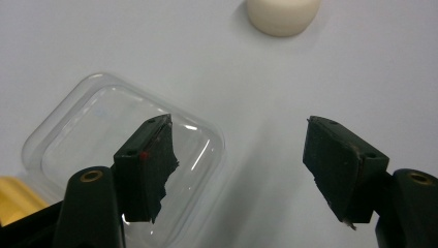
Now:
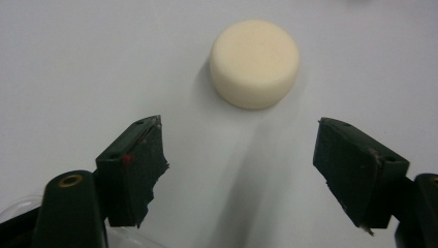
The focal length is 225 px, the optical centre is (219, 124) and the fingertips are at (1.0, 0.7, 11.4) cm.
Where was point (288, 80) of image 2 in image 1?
[313, 2]
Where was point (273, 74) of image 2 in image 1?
out of view
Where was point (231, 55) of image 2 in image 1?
out of view
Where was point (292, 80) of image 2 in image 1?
[317, 4]
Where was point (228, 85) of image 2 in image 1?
[262, 5]
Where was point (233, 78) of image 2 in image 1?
out of view
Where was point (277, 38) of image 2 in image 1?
out of view
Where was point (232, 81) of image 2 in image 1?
[266, 0]
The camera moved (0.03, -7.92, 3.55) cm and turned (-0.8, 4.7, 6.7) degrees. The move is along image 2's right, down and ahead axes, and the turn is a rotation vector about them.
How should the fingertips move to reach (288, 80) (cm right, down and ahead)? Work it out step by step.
Same point in image 1: (313, 2)
Lens distortion: small
Without the rotation = (313, 2) rotated by (0.8, -4.7, -6.7) degrees = (278, -8)
Parallax in y = -8 - 80 = -88 px
Pixels from centre = -8 - 124 = -132 px
Depth = (focal length * move down - pixels from centre * move ahead) / parallax = (225 * (-7.92) - (-132) * 3.55) / (-88) = (-1782 - (-468.6)) / (-88) = -1313.4 / (-88) = 14.9 cm
Right of the camera = (x - centre x) * depth / focal length = (288 - 219) * 14.9 / 225 = 4.6 cm
Down from the camera = (y - centre y) * depth / focal length = (80 - 124) * 14.9 / 225 = -2.9 cm
From the fingertips = (right, down, depth) - fingertips = (4.6, -2.9, 14.9) - (1.0, 0.7, 11.4) = (3.6, -3.6, 3.5) cm
Would closing now pinch that exact spot? no
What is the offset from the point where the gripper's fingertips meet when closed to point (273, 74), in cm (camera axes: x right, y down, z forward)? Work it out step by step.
Same point in image 1: out of view, so can't triangulate
Depth by eye ≈ 15.0 cm
Right of the camera = (x - centre x) * depth / focal length = (273 - 219) * 15.0 / 225 = 3.6 cm
Down from the camera = (y - centre y) * depth / focal length = (74 - 124) * 15.0 / 225 = -3.3 cm
From the fingertips = (right, down, depth) - fingertips = (3.6, -3.3, 15.0) - (1.0, 0.7, 11.4) = (2.6, -4.0, 3.6) cm
Would closing now pinch that exact spot? no
